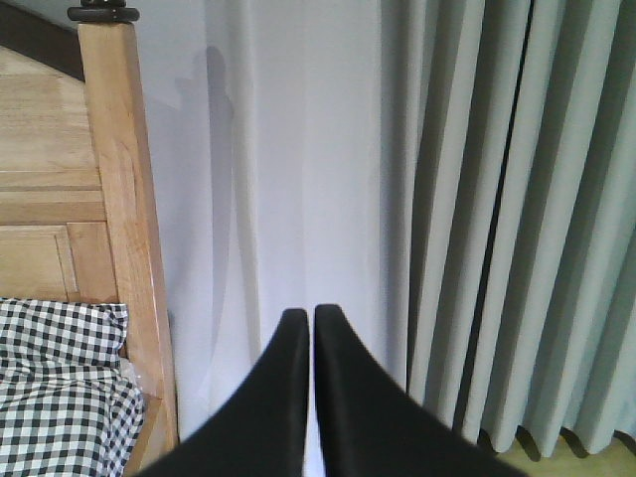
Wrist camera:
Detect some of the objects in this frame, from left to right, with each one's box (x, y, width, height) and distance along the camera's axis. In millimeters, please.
- wooden bed frame: [0, 23, 178, 452]; 780 mm
- checkered bed sheet: [0, 299, 144, 178]; 653 mm
- gray curtain: [408, 0, 228, 456]; 1099 mm

